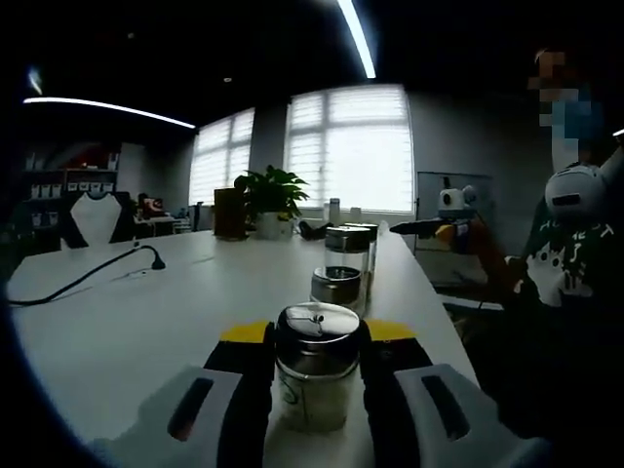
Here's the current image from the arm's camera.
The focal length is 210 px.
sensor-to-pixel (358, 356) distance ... 9 cm
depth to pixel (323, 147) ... 262 cm
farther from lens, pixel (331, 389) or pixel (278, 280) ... Pixel (278, 280)
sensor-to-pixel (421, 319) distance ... 24 cm
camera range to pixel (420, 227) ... 43 cm
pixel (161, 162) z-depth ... 394 cm
